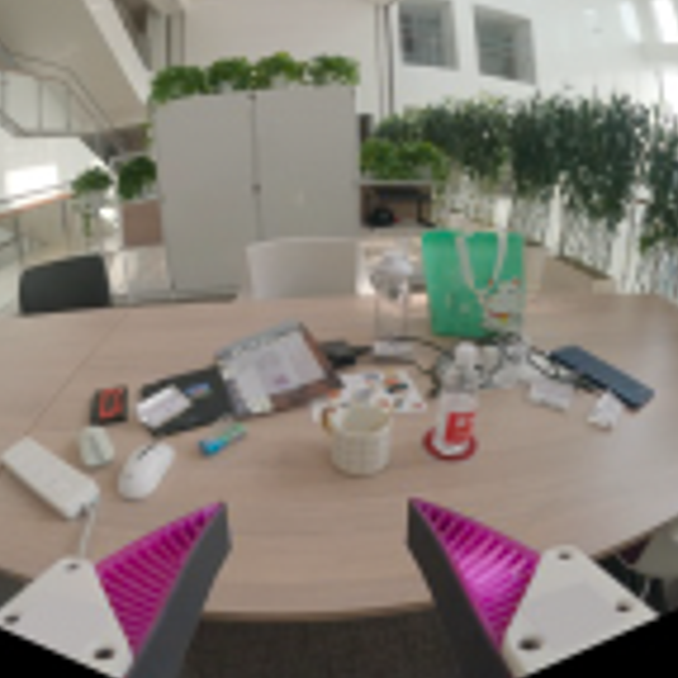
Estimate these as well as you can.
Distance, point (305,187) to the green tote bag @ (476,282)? 93.7 inches.
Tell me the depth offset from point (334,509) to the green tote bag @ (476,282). 16.8 inches.
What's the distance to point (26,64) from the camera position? 118.6 inches.
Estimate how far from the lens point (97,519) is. 18.5 inches.
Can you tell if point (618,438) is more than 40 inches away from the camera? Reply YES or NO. NO.
